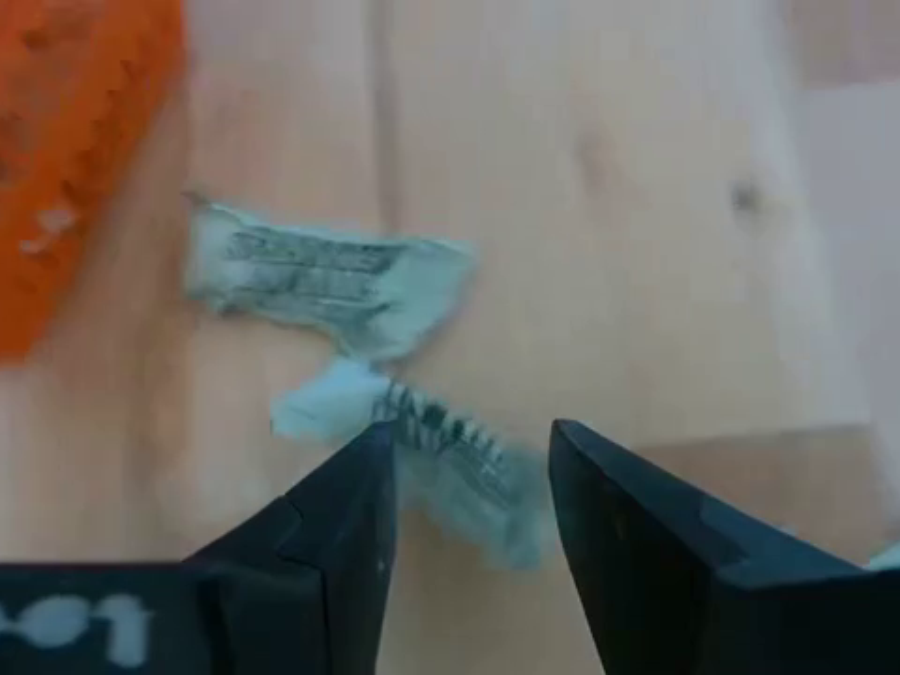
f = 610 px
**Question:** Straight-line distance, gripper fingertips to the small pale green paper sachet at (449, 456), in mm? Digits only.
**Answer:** 6

